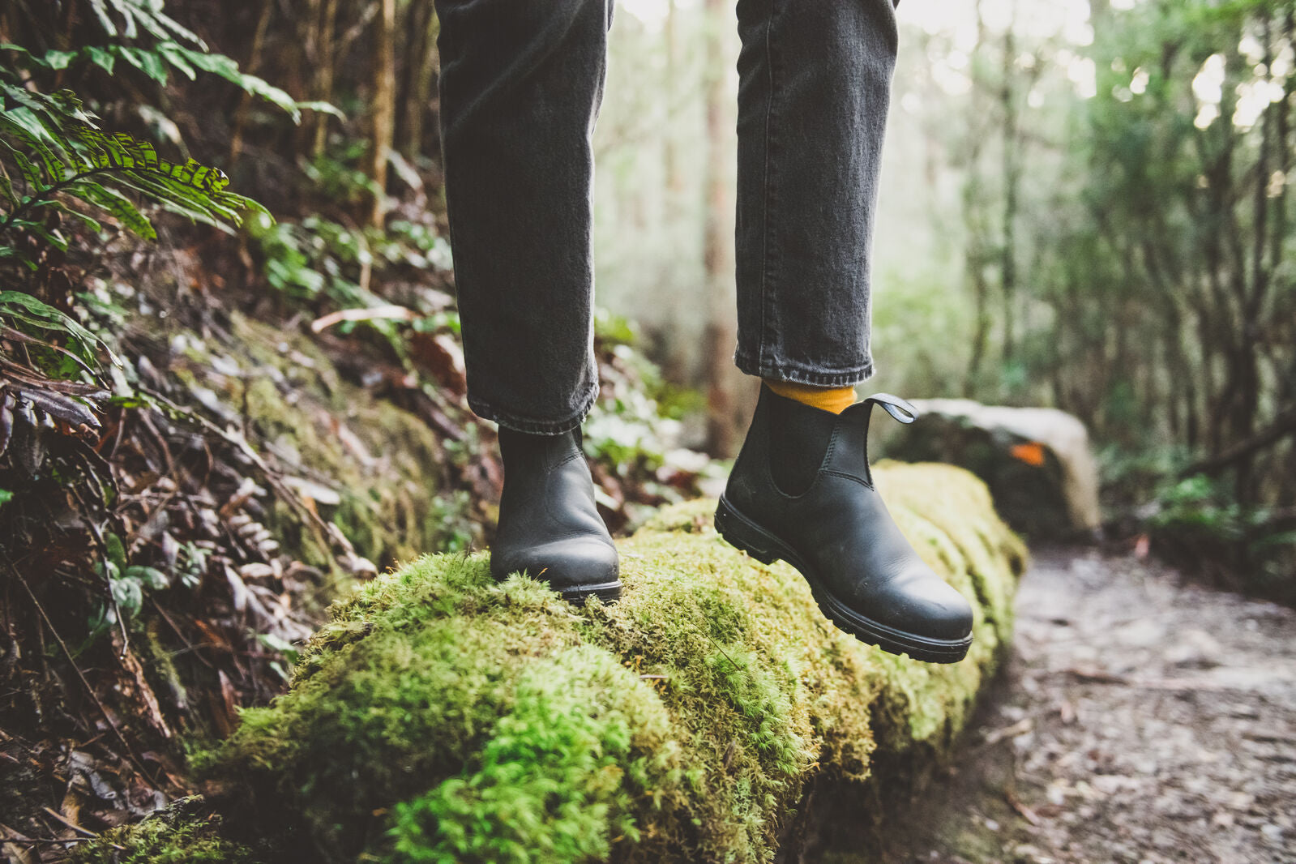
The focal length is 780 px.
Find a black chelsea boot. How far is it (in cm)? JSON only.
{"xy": [840, 528], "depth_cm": 70.0}
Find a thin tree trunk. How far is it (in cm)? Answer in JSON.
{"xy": [1010, 190], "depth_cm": 413.3}
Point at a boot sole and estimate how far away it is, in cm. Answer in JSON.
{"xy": [824, 599], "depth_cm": 69.9}
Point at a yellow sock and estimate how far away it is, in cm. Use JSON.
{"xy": [815, 395], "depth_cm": 70.3}
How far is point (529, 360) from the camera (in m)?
0.639
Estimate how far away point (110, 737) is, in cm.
69.2
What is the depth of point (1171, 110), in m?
3.159
